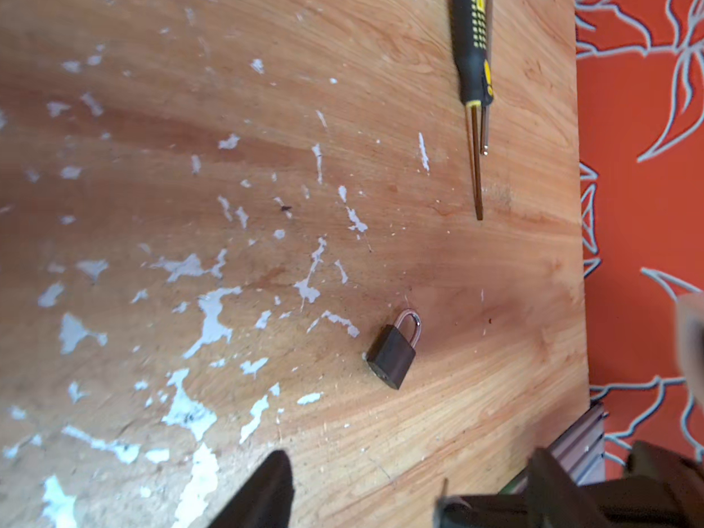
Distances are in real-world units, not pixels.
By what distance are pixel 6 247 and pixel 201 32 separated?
0.388 ft

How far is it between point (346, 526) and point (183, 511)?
104mm

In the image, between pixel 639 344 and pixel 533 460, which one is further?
pixel 639 344

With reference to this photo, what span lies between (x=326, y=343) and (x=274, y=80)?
145 millimetres

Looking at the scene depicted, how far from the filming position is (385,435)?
26.7 centimetres

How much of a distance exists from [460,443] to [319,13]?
1.062 feet

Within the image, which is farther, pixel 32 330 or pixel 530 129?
pixel 530 129

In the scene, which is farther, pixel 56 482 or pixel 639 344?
pixel 639 344

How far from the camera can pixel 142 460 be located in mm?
178

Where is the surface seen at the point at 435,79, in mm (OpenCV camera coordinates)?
(72, -147, 310)

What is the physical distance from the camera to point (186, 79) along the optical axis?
190mm

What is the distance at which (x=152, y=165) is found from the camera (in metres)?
0.181

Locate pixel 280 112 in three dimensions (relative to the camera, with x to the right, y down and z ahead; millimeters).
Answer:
(-39, -81, 220)

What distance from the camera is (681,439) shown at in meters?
0.503

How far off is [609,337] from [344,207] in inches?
22.15

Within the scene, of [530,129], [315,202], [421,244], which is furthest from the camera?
[530,129]

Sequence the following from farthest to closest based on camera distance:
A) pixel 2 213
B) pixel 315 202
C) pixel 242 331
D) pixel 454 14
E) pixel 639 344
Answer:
pixel 639 344, pixel 454 14, pixel 315 202, pixel 242 331, pixel 2 213

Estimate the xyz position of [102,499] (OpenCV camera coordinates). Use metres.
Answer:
(-0.097, 0.087, 0.170)

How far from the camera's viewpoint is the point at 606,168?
0.577m

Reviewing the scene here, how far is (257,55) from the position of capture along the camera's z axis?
0.212 m

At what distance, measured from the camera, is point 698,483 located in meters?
0.127

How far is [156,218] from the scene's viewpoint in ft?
0.598

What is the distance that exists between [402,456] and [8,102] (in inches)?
10.80
